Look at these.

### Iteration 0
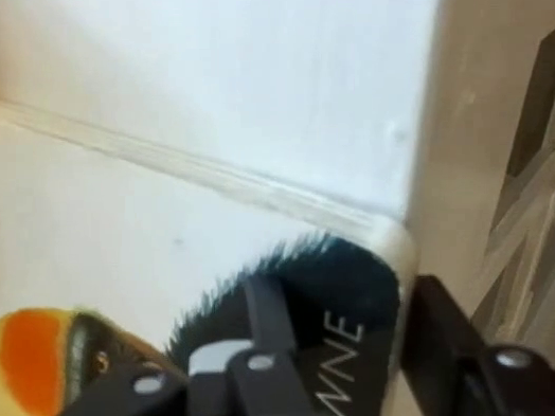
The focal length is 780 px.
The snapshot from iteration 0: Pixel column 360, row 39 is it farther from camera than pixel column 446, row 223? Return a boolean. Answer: False

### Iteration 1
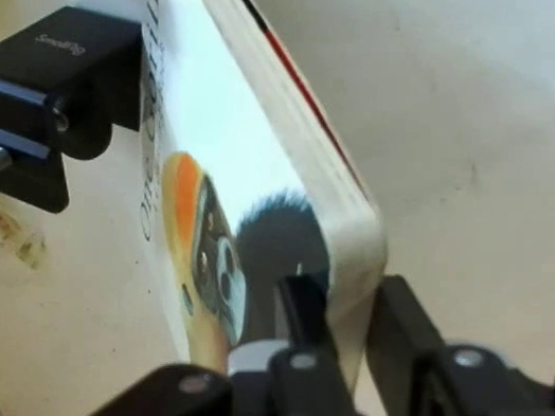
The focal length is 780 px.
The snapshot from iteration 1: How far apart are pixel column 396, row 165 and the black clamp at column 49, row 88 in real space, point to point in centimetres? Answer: 13.4 cm

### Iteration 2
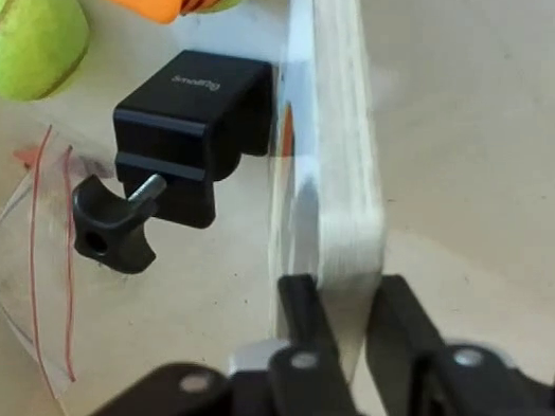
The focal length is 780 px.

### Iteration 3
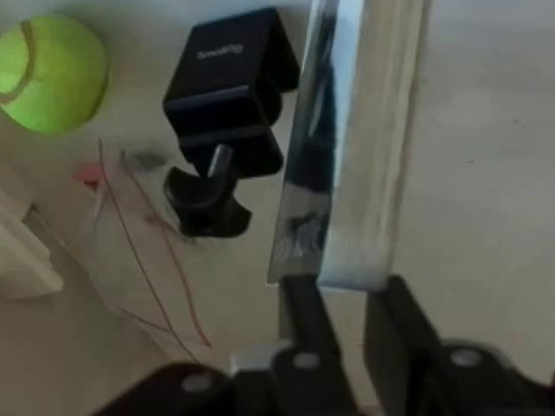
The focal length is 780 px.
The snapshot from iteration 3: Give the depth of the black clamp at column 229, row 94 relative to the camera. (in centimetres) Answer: 36.8 cm

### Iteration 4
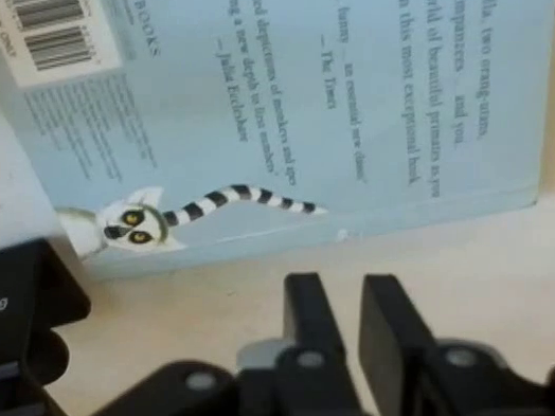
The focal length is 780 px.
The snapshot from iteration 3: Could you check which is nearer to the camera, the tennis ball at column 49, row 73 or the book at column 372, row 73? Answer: The book
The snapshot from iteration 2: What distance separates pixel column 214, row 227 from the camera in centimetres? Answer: 46.3 cm
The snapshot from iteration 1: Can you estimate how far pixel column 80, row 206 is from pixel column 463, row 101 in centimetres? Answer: 23.5 cm
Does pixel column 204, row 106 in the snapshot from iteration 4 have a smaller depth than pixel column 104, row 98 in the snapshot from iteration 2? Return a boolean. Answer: True
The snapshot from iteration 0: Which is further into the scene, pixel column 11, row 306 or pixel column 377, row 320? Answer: Pixel column 11, row 306
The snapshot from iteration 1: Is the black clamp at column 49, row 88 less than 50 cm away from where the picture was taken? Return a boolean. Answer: True
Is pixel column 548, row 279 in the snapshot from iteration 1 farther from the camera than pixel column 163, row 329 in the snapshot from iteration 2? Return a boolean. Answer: False
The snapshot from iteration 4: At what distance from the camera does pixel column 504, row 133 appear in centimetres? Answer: 30.4 cm
